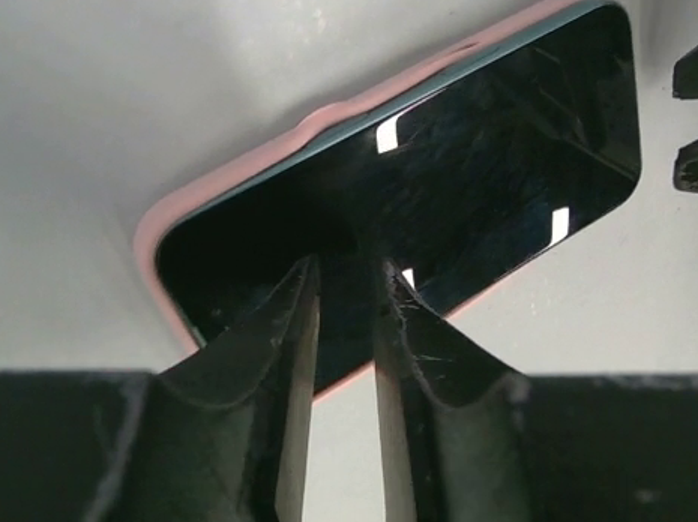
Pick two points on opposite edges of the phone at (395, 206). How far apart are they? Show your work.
True span ≈ 15.2 cm
Opposite edges: (175, 332), (632, 73)
Span in pixels = √((632 − 175)² + (332 − 73)²) = 525 px
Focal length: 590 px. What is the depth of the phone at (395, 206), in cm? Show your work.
Distance = focal length × true span / span in pixels = 590 × 15.2 / 525 = 17.1 cm
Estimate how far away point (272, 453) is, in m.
0.061
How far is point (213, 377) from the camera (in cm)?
7.5
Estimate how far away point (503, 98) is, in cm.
16.3
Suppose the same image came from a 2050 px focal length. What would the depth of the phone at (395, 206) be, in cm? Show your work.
Distance = focal length × true span / span in pixels = 2050 × 15.2 / 525 = 59.4 cm
